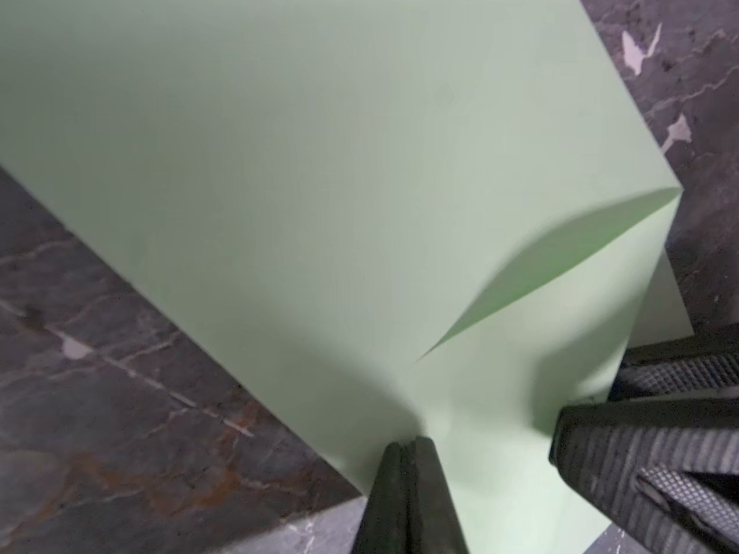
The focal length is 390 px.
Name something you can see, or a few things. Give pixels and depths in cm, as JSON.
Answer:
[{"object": "sheet", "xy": [304, 153], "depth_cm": 7.3}]

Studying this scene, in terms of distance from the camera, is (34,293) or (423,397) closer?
(34,293)

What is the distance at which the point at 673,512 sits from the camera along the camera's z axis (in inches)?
3.15

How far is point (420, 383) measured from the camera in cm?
9.3

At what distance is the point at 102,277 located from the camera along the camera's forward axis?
0.07 m

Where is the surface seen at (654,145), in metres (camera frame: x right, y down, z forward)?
(0.072, -0.031, 0.089)

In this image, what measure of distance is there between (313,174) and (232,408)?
0.05m

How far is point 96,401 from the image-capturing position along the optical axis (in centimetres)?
8.0

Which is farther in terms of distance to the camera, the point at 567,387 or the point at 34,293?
the point at 567,387

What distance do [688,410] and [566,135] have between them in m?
0.06

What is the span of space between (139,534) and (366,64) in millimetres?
99

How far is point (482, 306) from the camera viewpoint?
0.296ft

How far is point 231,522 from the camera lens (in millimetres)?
94

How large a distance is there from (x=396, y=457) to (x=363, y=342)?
1.08 inches

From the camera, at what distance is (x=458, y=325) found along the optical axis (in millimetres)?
90

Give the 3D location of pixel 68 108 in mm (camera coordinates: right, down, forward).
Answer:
(-47, -25, 65)

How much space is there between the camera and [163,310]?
0.08 metres

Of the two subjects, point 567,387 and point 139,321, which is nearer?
point 139,321
